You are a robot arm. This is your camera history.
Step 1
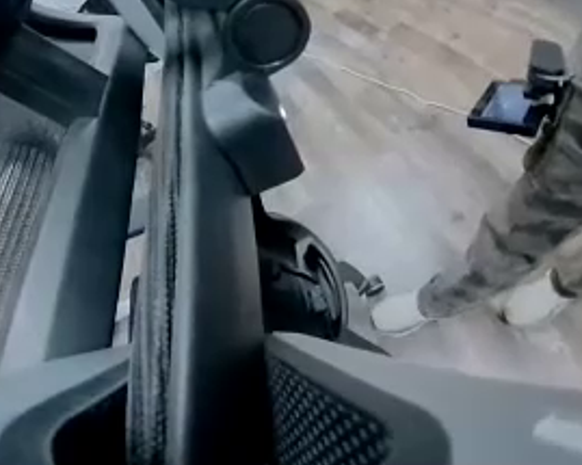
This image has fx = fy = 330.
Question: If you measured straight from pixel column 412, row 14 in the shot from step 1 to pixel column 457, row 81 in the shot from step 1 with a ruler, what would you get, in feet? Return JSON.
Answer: {"answer_ft": 1.7}

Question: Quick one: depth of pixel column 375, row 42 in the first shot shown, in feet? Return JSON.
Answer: {"answer_ft": 4.7}

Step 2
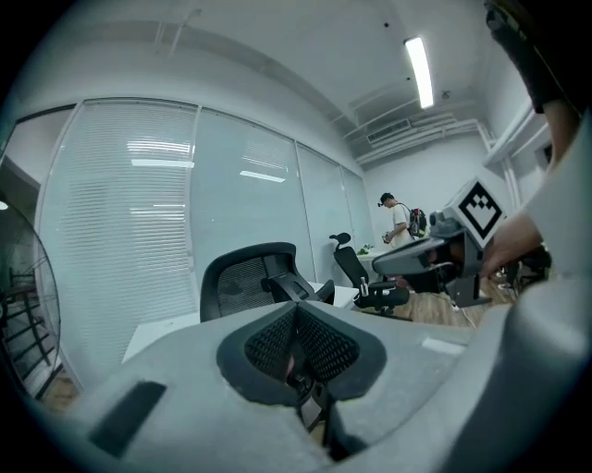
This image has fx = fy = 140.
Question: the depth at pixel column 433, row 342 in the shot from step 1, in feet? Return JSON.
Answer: {"answer_ft": 3.1}

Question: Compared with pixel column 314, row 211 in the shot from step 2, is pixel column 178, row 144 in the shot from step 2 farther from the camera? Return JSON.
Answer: {"answer": false}

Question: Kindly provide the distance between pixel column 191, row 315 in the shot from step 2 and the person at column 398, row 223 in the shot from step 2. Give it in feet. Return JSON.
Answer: {"answer_ft": 8.0}

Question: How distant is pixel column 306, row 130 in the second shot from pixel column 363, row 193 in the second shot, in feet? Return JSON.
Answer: {"answer_ft": 5.7}

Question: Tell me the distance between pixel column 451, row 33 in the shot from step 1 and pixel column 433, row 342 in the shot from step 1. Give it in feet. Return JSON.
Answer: {"answer_ft": 4.2}

